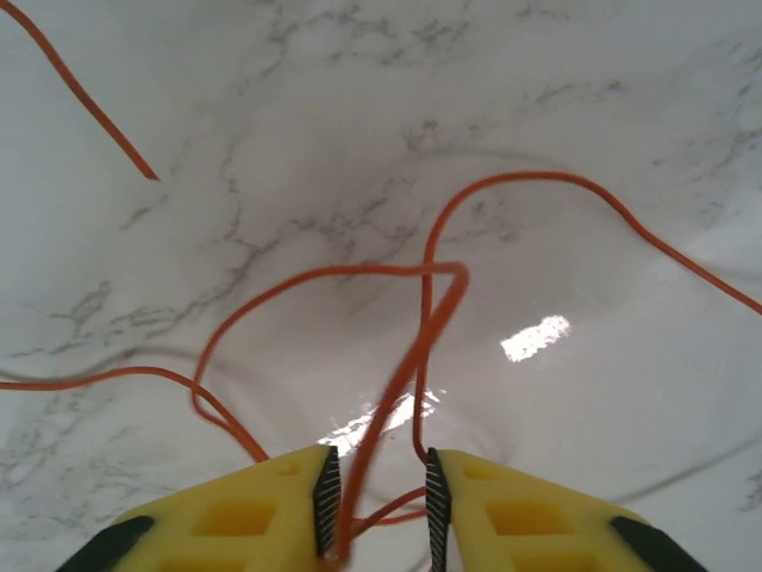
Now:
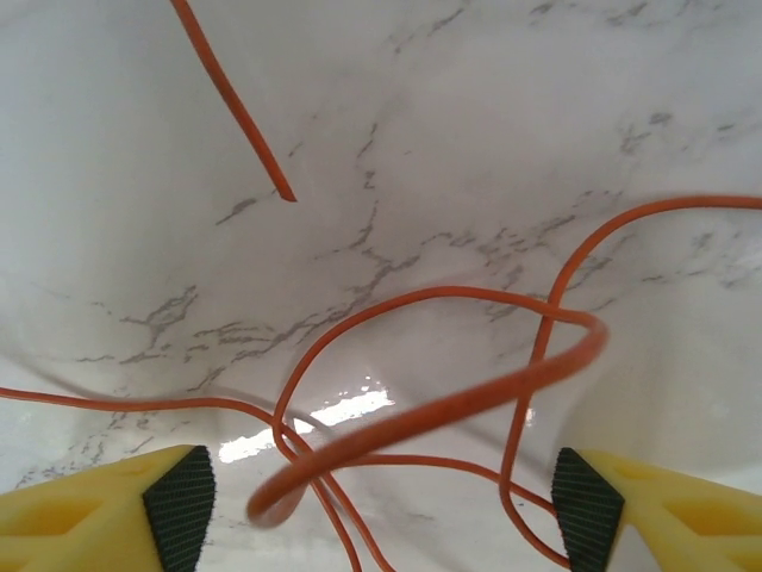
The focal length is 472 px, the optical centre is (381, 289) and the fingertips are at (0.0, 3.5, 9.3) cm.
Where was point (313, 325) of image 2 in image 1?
[204, 303]
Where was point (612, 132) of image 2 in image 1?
[398, 136]
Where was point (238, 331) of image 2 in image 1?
[146, 315]
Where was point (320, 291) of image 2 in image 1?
[206, 275]
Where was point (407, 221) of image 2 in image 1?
[264, 214]
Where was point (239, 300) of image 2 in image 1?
[144, 289]
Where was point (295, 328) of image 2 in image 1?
[191, 307]
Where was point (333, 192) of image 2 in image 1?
[207, 197]
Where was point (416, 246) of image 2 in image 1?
[273, 232]
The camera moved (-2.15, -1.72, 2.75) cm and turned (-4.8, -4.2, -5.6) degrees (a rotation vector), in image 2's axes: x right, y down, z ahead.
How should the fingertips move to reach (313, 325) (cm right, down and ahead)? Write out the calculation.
Match in image 1: (204, 303)
Lens distortion: small
Without the rotation = (204, 303) rotated by (4.8, 4.2, 5.6) degrees = (243, 248)
Disparity in y = 248 - 325 = -77 px
Pixels from centre = 248 - 289 = -41 px
Depth = (focal length * move down - pixels from centre * move ahead) / disparity = (472 * (-1.72) - (-41) * 2.75) / (-77) = (-811.84 - (-112.75)) / (-77) = -699.09 / (-77) = 9.1 cm
Right of the camera = (x - centre x) * depth / focal length = (313 - 381) * 9.1 / 472 = -1.3 cm
Down from the camera = (y - centre y) * depth / focal length = (325 - 289) * 9.1 / 472 = 0.7 cm
Offset = (right, down, depth) - fingertips = (-1.3, 0.7, 9.1) - (0.0, 3.5, 9.3) = (-1.3, -2.8, -0.2) cm
Would closing now pinch that exact spot? no
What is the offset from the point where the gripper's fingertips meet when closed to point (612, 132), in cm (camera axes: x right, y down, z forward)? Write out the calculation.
Match in image 1: (398, 136)
Lens distortion: small
Without the rotation = (398, 136) rotated by (4.8, 4.2, 5.6) degrees = (451, 94)
Disparity in x = 451 - 612 = -161 px
Pixels from centre = 451 - 381 = 70 px
Depth = (focal length * move right - pixels from centre * move ahead) / disparity = (472 * (-2.15) - 70 * 2.75) / (-161) = (-1014.8 - 192.5) / (-161) = -1207.3 / (-161) = 7.5 cm
Right of the camera = (x - centre x) * depth / focal length = (612 - 381) * 7.5 / 472 = 3.7 cm
Down from the camera = (y - centre y) * depth / focal length = (132 - 289) * 7.5 / 472 = -2.5 cm
Offset = (right, down, depth) - fingertips = (3.7, -2.5, 7.5) - (0.0, 3.5, 9.3) = (3.7, -6.0, -1.8) cm
Would closing now pinch that exact spot? no
